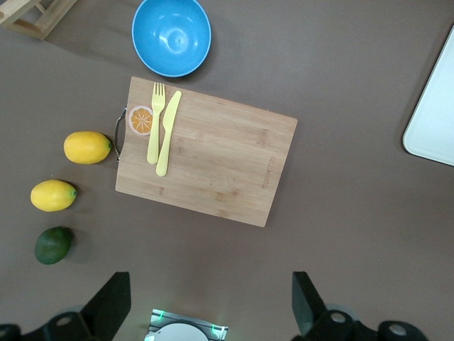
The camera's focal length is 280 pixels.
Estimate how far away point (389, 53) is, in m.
0.51
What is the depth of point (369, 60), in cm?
51.4
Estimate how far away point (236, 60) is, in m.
0.52
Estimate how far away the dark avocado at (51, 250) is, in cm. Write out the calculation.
Physical size ≈ 7.8 cm
Opposite edges: (49, 264), (56, 227)
Size in the image = √((56 - 49)² + (264 - 227)²) = 38 px
Depth = focal length × physical size / size in the image = 280 × 7.8 / 38 = 57.5 cm
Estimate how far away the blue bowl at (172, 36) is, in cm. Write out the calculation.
Physical size ≈ 13.6 cm
Opposite edges: (132, 39), (211, 39)
Size in the image = 211 - 132 = 79 px
Depth = focal length × physical size / size in the image = 280 × 13.6 / 79 = 48.2 cm
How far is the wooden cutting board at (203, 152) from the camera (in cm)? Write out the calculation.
Physical size ≈ 32.3 cm
Opposite edges: (125, 133), (280, 172)
Size in the image = √((280 - 125)² + (172 - 133)²) = 160 px
Depth = focal length × physical size / size in the image = 280 × 32.3 / 160 = 56.5 cm
